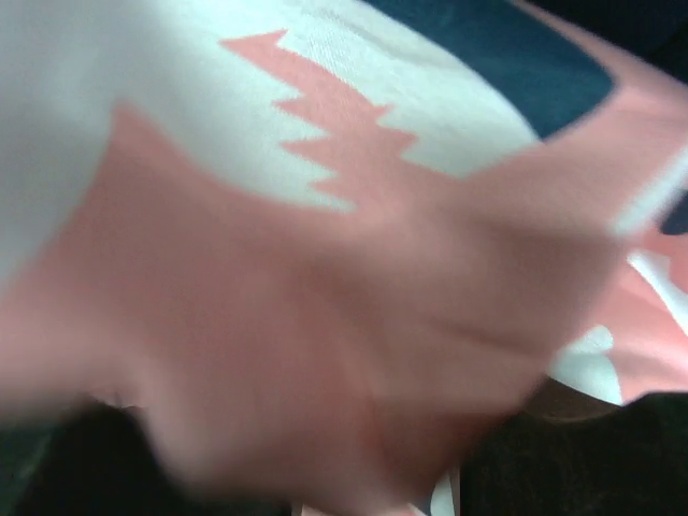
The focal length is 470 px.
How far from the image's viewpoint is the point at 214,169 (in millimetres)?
91

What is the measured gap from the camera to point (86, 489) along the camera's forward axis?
40mm

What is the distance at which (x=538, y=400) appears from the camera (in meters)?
0.072

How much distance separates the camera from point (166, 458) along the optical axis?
51mm

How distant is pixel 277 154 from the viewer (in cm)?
9.0

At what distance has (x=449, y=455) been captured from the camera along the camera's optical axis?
0.073 meters

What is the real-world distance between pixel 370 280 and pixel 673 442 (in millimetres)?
55

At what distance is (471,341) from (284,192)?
44mm

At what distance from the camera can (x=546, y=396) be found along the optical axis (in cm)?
7.5

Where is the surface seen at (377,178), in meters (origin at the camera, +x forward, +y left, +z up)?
(0.089, -0.007, 0.015)

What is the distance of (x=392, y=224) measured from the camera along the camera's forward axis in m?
0.086

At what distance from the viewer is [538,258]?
0.087m

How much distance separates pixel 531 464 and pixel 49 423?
0.171ft

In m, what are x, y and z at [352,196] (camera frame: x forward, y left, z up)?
(0.088, -0.002, 0.012)

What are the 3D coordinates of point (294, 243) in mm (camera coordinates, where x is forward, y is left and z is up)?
(86, 9, 3)
